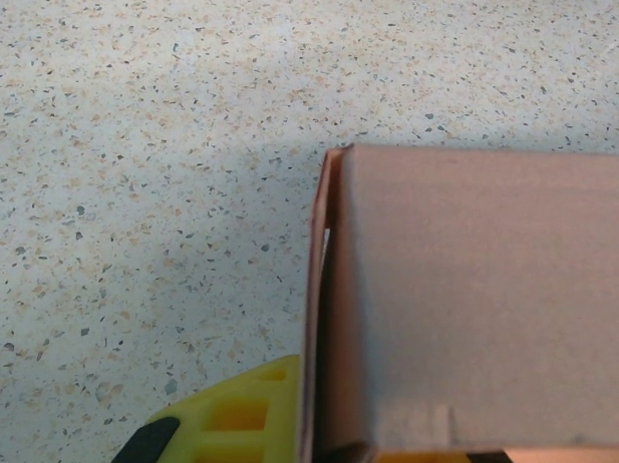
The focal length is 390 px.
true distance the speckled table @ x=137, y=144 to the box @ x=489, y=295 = 17.4 centimetres.
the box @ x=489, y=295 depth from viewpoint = 4.6 centimetres.
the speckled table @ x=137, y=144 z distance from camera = 18.0 centimetres.
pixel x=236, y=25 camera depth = 21.9 centimetres.
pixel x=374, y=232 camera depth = 4.9 centimetres.
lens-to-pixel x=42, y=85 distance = 19.0 centimetres.
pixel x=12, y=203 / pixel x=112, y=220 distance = 4.3 centimetres.
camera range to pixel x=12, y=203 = 16.3 centimetres.
